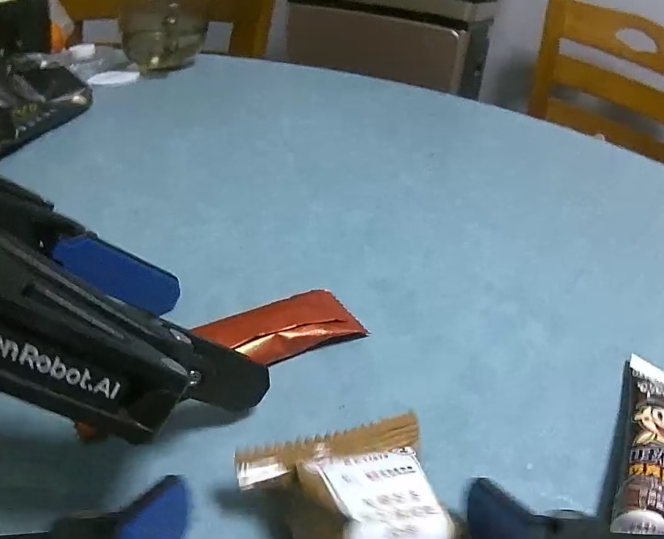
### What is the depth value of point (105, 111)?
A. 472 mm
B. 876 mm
A

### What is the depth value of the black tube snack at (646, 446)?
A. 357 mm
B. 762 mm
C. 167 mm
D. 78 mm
C

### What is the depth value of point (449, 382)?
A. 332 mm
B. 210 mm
B

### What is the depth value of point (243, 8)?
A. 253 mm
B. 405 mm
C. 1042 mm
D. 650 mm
D

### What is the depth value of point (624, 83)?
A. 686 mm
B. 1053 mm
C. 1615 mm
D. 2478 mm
B

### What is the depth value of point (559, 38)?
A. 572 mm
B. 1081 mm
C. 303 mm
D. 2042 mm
B

